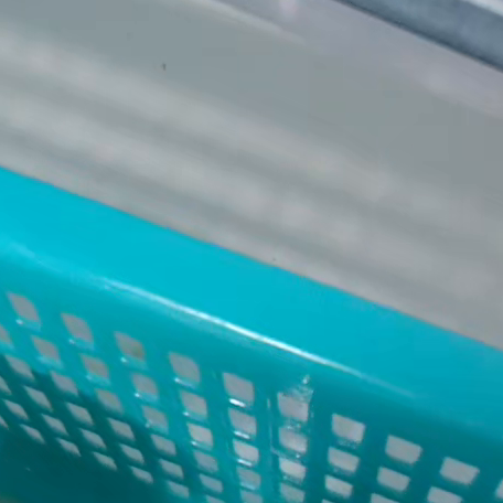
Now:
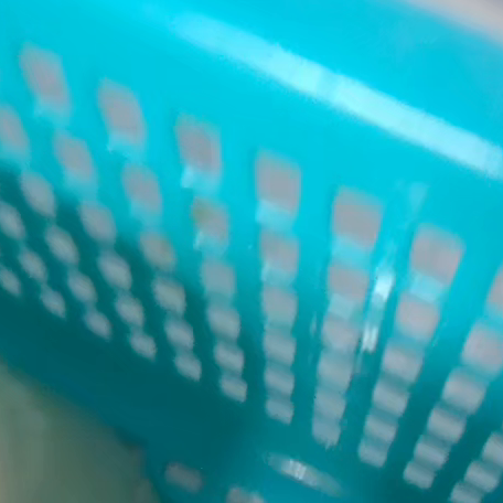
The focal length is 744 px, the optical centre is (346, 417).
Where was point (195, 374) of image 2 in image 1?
[148, 479]
